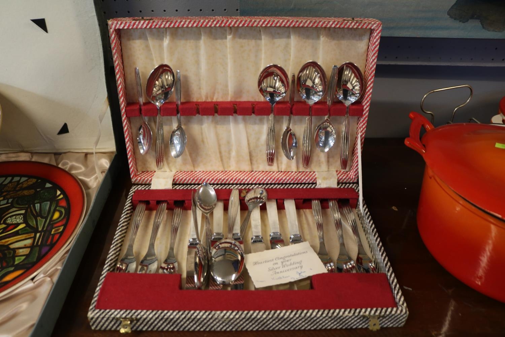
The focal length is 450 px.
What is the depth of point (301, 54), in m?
0.714
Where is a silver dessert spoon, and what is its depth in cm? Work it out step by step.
Position in the image: (348, 97)
Edges: (343, 169), (351, 62)
Span in the image = √((351 − 343)² + (169 − 62)²) = 107 px
Physical span ≈ 17.0 cm
Depth = focal length × physical span ÷ span in the image = 450 × 17.0 ÷ 107 = 71.5 cm
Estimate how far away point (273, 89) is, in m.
0.716
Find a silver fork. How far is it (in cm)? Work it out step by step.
Position in the image: (343, 252)
Edges: (333, 200), (347, 272)
Span in the image = √((347 − 333)² + (272 − 200)²) = 73 px
Physical span ≈ 10.5 cm
Depth = focal length × physical span ÷ span in the image = 450 × 10.5 ÷ 73 = 64.7 cm
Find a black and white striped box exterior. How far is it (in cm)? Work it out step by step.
Position in the image: (257, 315)
Edges: (95, 295), (401, 295)
Span in the image = 401 − 95 = 306 px
Physical span ≈ 38.9 cm
Depth = focal length × physical span ÷ span in the image = 450 × 38.9 ÷ 306 = 57.2 cm
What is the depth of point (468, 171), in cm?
58.0
